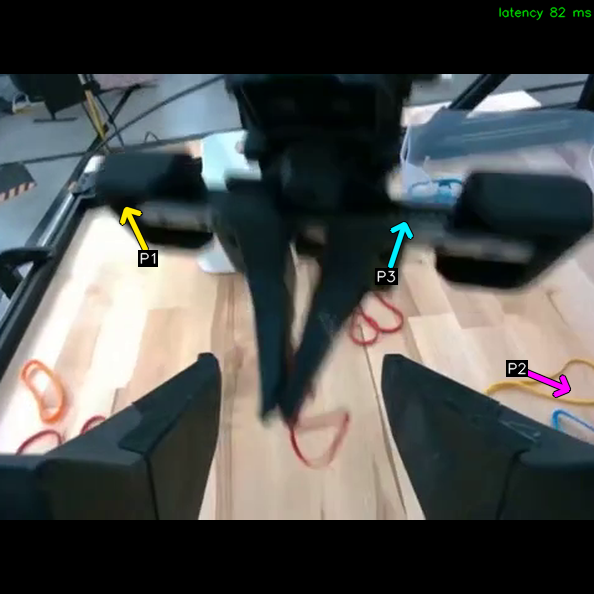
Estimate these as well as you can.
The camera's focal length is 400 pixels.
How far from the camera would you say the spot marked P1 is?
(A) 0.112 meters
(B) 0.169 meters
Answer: (B)
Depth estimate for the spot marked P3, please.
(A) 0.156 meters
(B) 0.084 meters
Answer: (A)
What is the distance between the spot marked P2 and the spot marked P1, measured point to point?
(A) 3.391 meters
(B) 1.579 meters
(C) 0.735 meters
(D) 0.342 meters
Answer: (D)
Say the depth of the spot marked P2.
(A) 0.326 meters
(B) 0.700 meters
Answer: (A)
